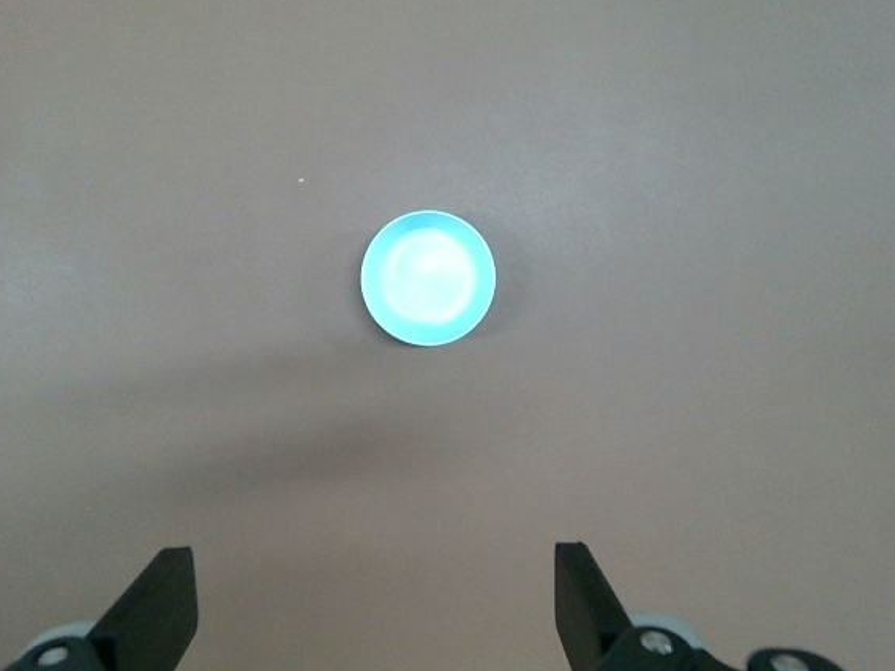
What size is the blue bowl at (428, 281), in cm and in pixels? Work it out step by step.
Real size ~ 12.4 cm
Edges: (428, 210), (428, 344)
Apparent size = 344 - 210 = 134 px
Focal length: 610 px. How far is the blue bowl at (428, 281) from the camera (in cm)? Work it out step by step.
Distance = focal length * real size / apparent size = 610 * 12.4 / 134 = 56.4 cm
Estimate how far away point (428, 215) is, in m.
0.558
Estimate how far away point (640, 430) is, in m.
0.598
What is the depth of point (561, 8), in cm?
55.6
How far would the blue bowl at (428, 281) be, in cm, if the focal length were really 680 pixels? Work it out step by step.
Distance = focal length * real size / apparent size = 680 * 12.4 / 134 = 62.9 cm
